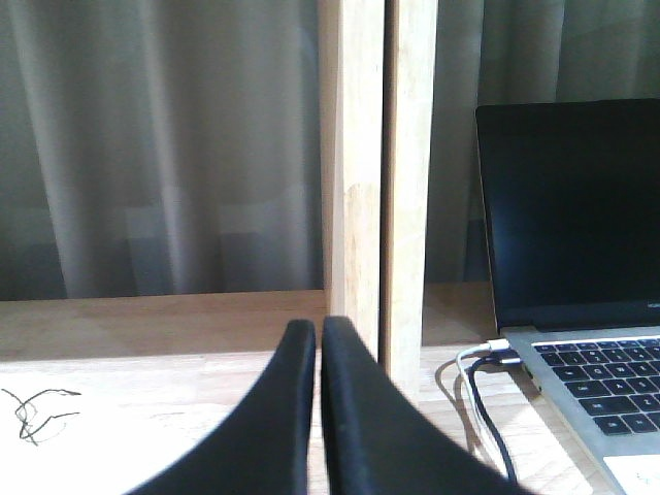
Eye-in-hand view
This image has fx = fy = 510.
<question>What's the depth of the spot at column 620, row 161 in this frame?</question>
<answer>49.8 cm</answer>
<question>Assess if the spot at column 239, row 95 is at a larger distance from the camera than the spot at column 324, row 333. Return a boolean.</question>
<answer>true</answer>
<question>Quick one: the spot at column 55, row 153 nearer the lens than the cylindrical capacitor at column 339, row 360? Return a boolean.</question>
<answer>I can't see the cylindrical capacitor here.</answer>
